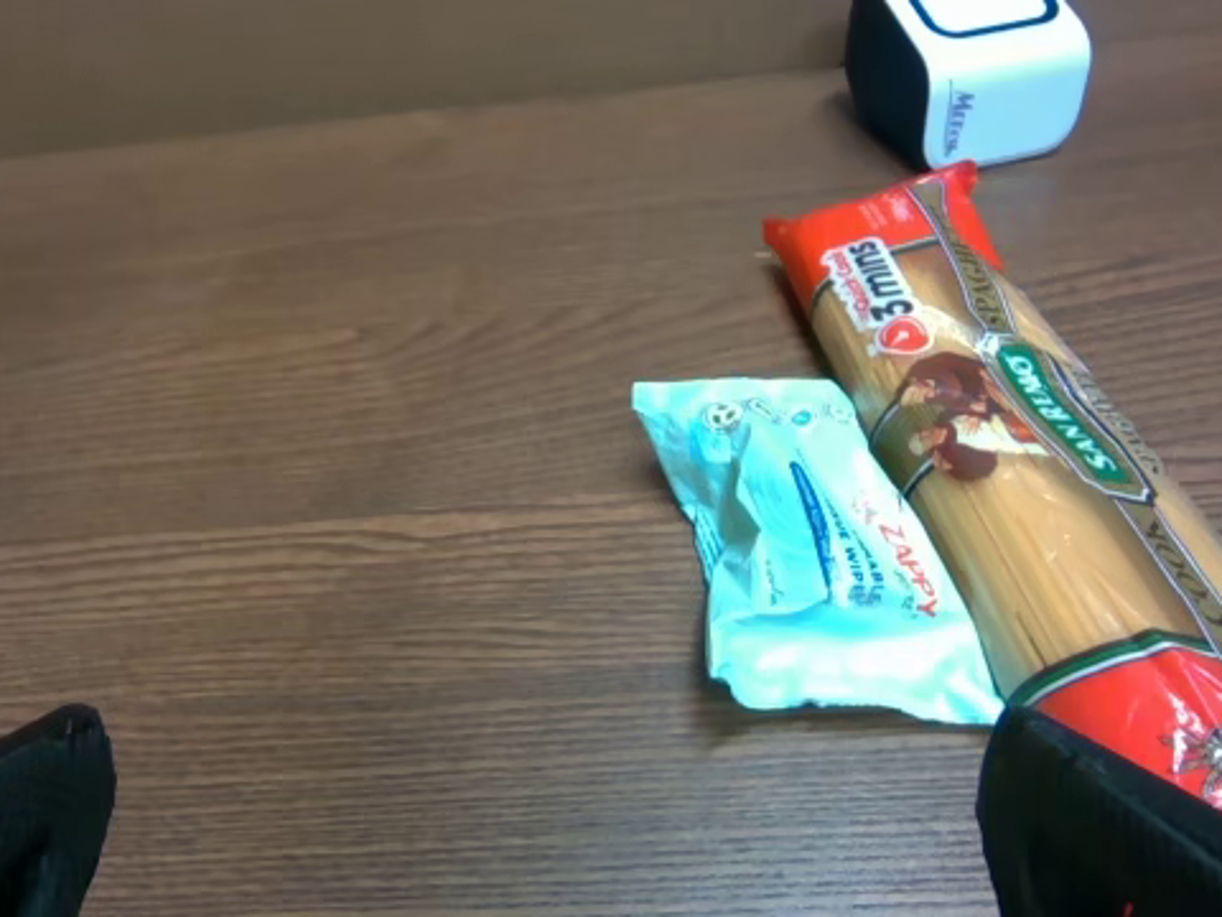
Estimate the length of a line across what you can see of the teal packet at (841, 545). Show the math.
Actual size ~ 6.8 cm
Endpoints: (708, 583), (921, 523)
Size in pixels = sqrt((921 - 708)**2 + (583 - 523)**2) = 221 px
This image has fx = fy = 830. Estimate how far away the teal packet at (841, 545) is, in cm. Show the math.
Depth = focal length * actual size / size in pixels = 830 * 6.8 / 221 = 25.5 cm
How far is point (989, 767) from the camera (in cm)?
8.4
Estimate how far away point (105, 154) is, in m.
0.578
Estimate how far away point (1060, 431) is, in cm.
25.9
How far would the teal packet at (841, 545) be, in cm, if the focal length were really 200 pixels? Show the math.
Depth = focal length * actual size / size in pixels = 200 * 6.8 / 221 = 6.2 cm
